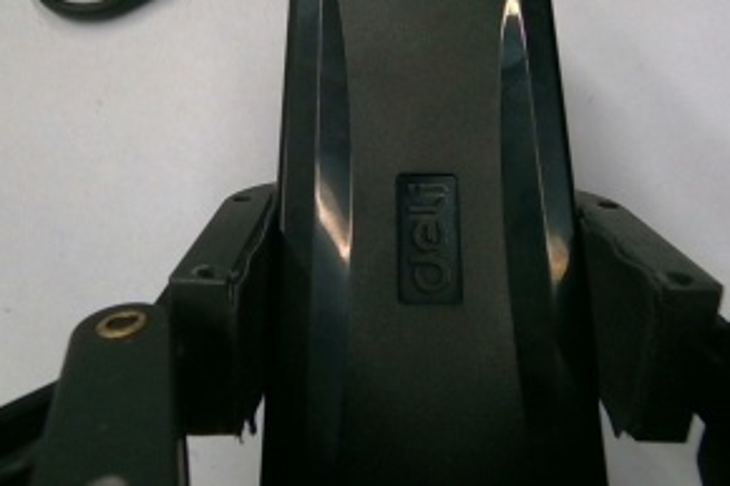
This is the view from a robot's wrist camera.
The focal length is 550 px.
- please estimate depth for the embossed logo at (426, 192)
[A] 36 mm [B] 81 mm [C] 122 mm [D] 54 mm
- B
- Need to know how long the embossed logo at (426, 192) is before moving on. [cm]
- 1.9 cm
